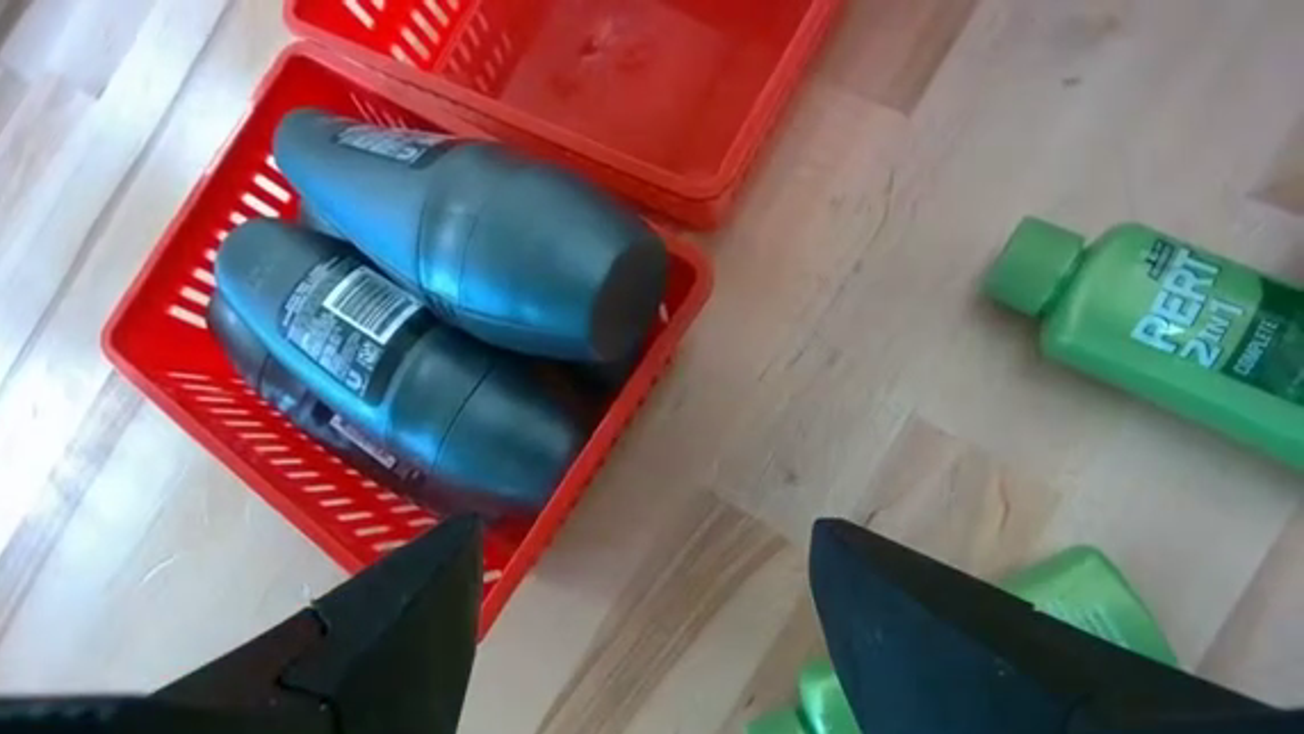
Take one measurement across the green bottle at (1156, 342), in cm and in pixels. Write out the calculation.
Real span ≈ 4.0 cm
Edge pixels: (1134, 393), (1198, 250)
Apparent span = √((1198 − 1134)² + (393 − 250)²) = 157 px
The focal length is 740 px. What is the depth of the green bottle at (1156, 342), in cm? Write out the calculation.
Distance = focal length × real span / apparent span = 740 × 4.0 / 157 = 18.9 cm
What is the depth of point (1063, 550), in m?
0.202
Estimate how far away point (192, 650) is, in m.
0.277
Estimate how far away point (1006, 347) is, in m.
0.227
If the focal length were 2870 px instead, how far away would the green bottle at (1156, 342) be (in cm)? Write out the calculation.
Distance = focal length × real span / apparent span = 2870 × 4.0 / 157 = 73.1 cm
